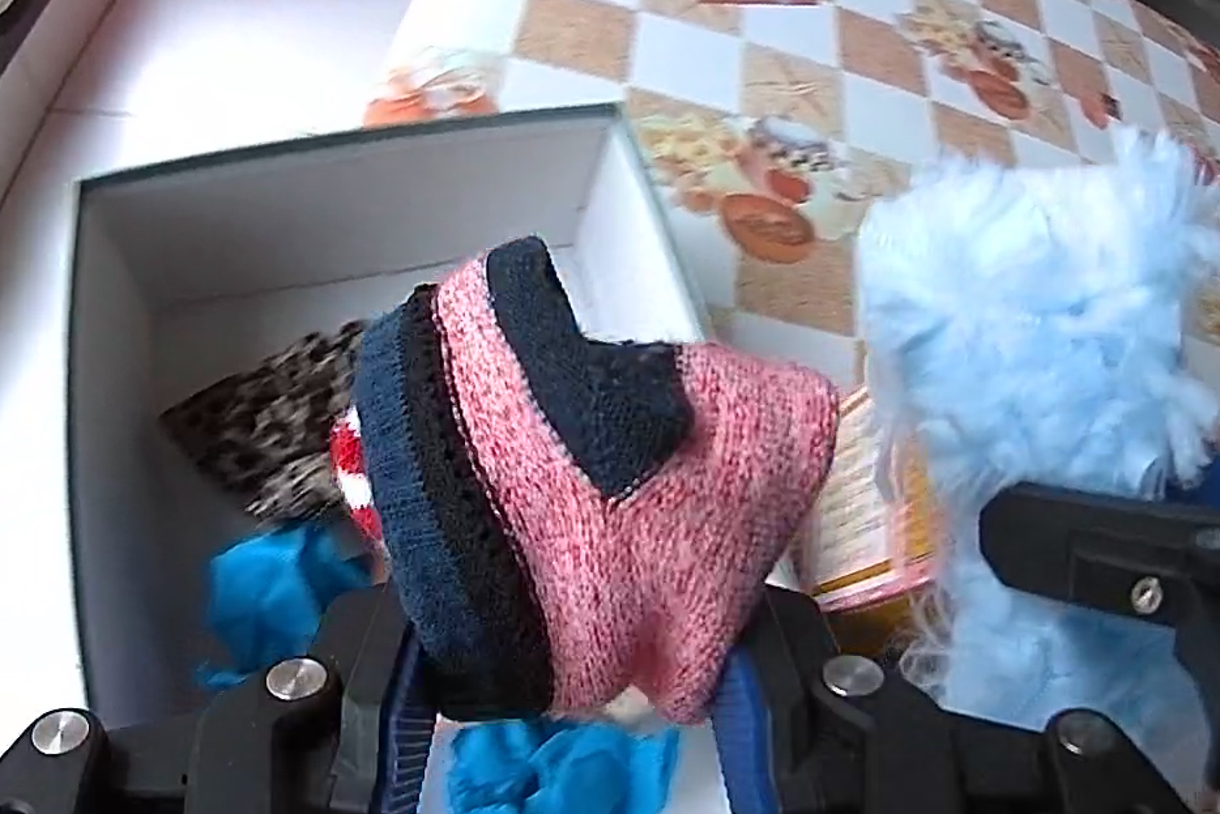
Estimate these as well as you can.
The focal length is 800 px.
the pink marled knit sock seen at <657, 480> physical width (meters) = 0.05
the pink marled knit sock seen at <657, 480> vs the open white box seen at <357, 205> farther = open white box
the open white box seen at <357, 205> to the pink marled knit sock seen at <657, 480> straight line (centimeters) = 25
